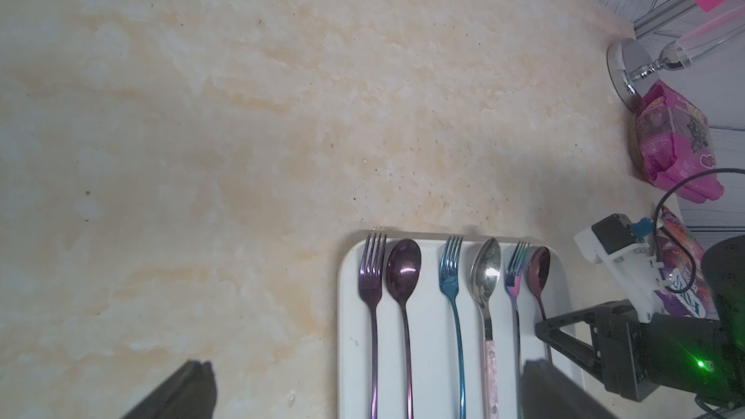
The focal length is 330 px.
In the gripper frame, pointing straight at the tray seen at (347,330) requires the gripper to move down.
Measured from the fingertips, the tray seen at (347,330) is 0.188 m away.
